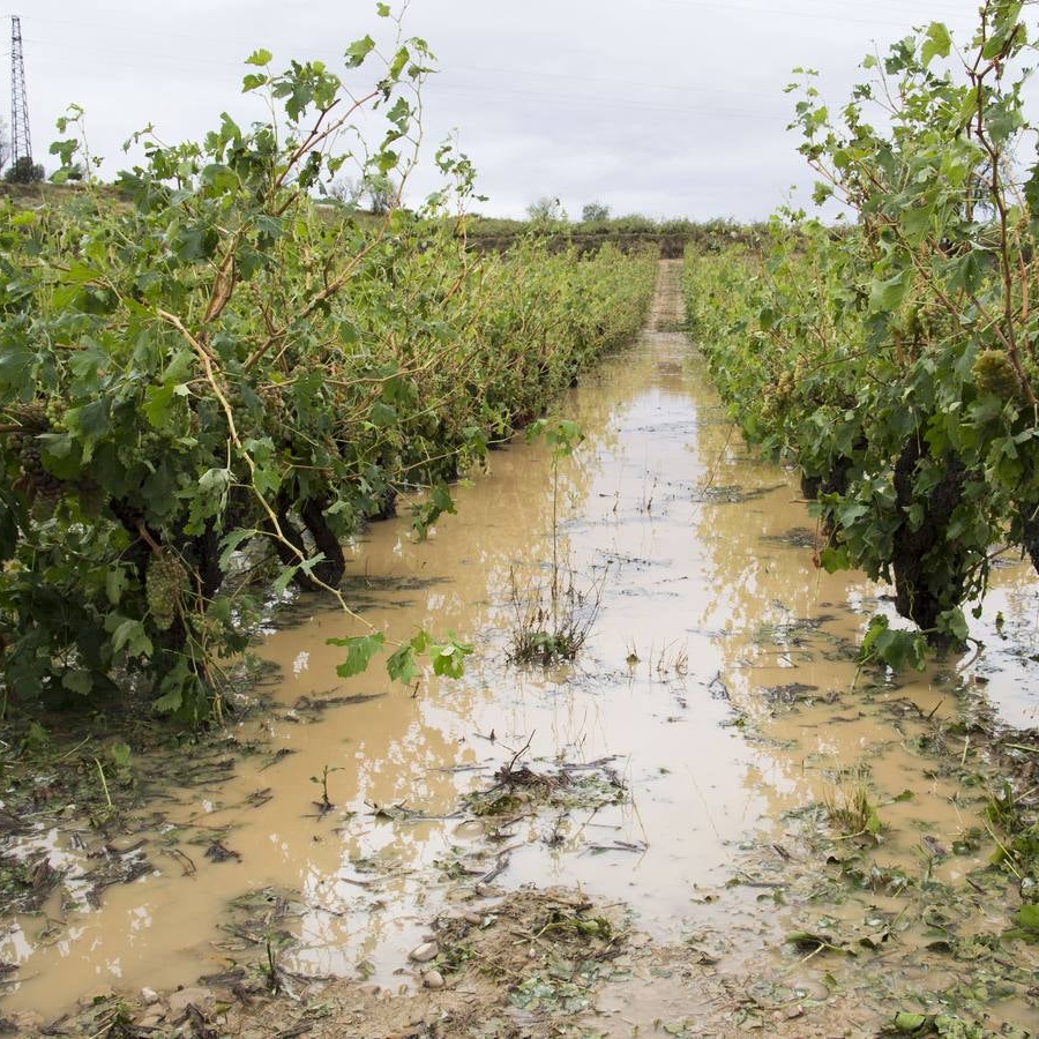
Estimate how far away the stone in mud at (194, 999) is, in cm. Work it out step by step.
Endpoints: (166, 1002), (216, 997)
Real size: about 12.8 cm
Apparent size = sqrt((216 - 166)^2 + (1002 - 997)^2) = 50 px
Focal length: about 1180 px
Depth = focal length * real size / apparent size = 1180 * 12.8 / 50 = 302.1 cm
